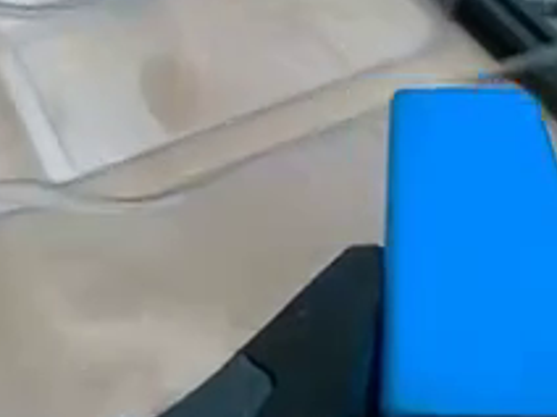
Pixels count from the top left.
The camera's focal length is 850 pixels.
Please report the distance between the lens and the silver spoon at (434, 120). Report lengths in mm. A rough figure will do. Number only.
no silver spoon visible
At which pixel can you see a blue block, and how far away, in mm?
(487, 302), 90 mm
